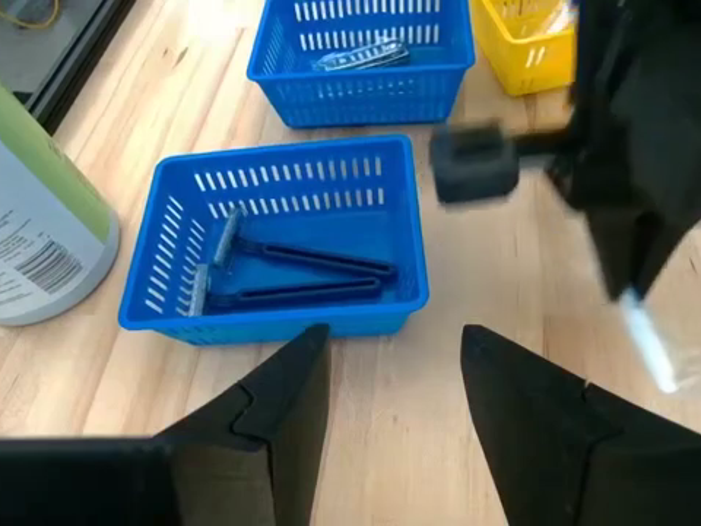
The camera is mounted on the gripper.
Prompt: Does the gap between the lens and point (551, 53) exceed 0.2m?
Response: yes

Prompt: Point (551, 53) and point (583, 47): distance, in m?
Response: 0.156m

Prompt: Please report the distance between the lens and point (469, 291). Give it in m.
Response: 0.281m

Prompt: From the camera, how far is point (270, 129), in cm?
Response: 37.4cm

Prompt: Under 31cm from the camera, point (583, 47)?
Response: yes

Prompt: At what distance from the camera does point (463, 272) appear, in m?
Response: 0.288m

